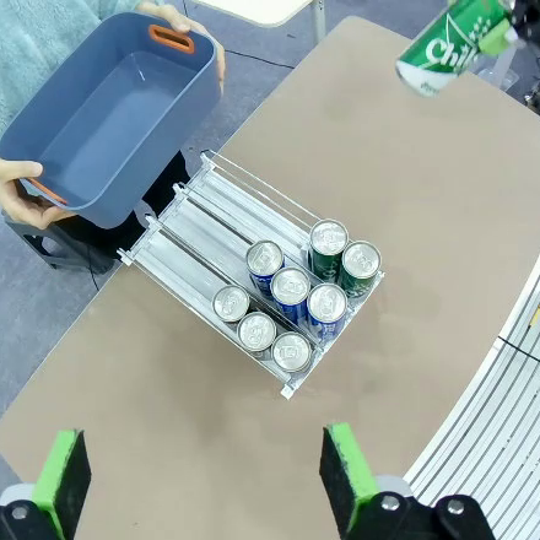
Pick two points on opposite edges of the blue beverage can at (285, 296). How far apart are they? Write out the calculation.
Real size ~ 4.4 cm
Opposite edges: (273, 296), (307, 296)
Size in the image = 307 - 273 = 34 px
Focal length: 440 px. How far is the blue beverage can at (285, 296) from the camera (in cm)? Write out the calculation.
Depth = focal length * real size / size in the image = 440 * 4.4 / 34 = 56.9 cm
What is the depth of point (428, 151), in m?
0.71
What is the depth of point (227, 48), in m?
2.00
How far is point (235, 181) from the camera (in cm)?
77.6
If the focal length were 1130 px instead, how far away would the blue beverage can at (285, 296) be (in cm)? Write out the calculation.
Depth = focal length * real size / size in the image = 1130 * 4.4 / 34 = 146.2 cm
